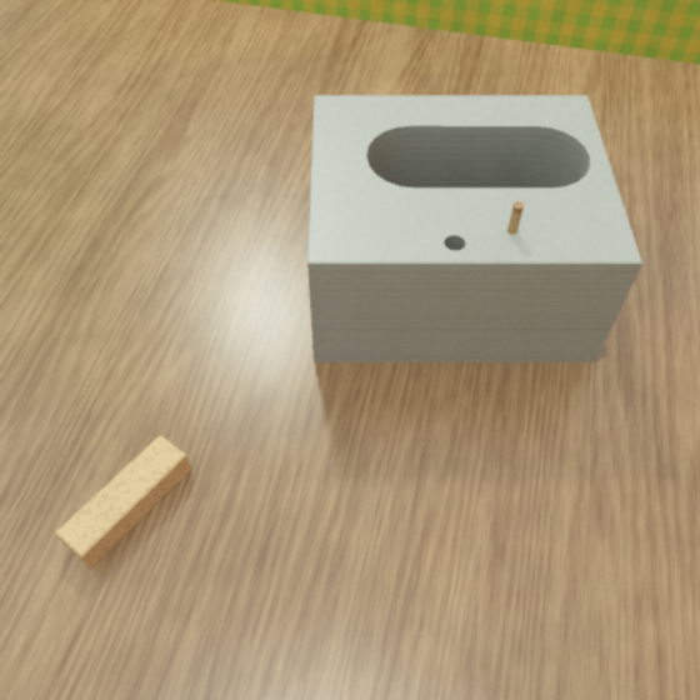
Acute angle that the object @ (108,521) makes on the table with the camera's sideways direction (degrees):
52
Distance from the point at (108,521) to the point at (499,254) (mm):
201
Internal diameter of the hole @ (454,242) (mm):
10
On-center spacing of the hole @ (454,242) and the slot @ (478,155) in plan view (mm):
61
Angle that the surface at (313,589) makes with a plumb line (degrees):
90
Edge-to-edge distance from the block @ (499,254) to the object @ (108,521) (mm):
81
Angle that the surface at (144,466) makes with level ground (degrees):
0
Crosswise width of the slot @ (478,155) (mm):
47
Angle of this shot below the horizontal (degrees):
54
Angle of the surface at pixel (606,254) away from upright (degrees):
90
